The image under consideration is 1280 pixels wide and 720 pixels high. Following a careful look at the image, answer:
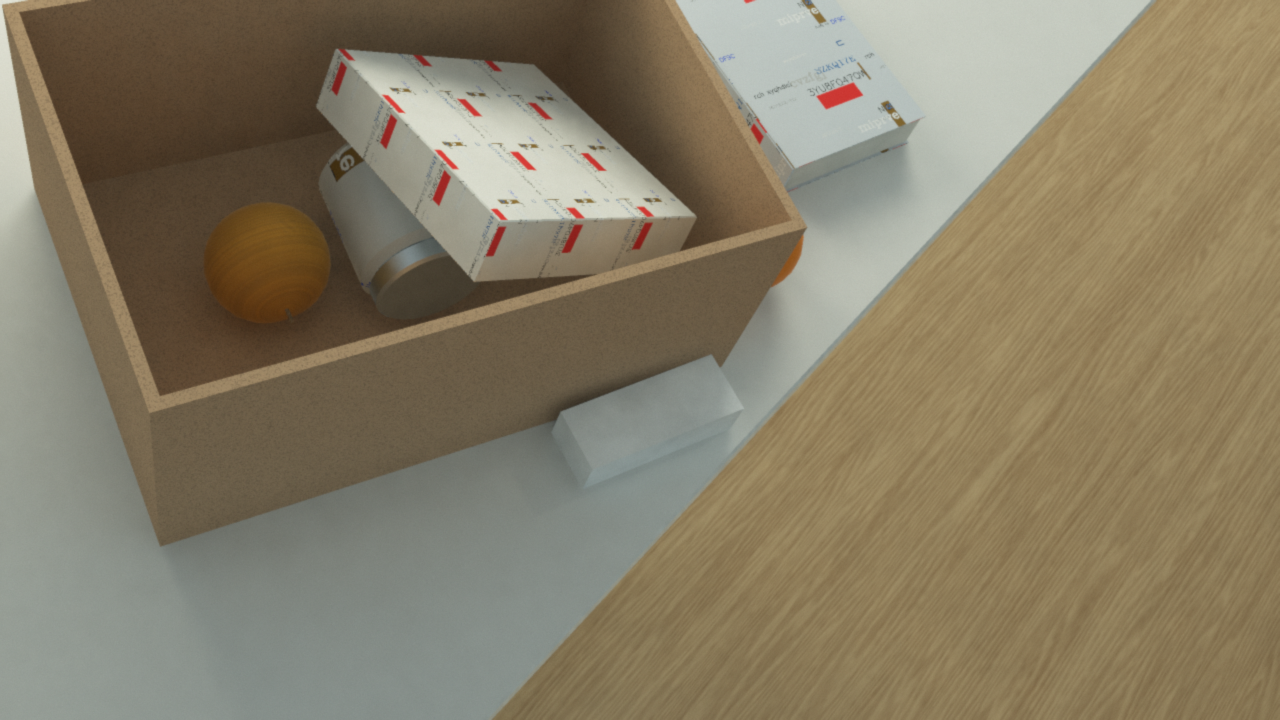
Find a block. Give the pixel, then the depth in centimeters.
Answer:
(646, 420), 92.1 centimeters

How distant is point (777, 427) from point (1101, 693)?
498mm

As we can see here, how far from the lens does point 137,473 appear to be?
0.834 metres

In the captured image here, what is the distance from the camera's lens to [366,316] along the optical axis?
938 mm

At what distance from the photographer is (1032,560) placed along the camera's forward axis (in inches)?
71.06

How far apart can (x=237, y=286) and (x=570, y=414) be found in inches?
8.48

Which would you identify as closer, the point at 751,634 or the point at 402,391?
the point at 402,391

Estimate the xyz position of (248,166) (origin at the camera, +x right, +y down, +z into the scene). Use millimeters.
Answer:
(-261, -129, 971)

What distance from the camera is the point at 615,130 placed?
3.344 feet

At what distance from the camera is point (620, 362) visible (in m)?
0.902

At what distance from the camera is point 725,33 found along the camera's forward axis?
1097 mm

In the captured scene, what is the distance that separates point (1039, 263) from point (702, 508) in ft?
2.175

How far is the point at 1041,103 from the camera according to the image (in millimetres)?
1195

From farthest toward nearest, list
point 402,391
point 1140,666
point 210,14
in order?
1. point 1140,666
2. point 210,14
3. point 402,391

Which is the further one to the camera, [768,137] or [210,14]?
[768,137]

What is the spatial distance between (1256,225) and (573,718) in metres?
1.322

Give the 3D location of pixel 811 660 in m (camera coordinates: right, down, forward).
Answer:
(0.196, 0.344, 1.665)

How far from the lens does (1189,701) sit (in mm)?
1763
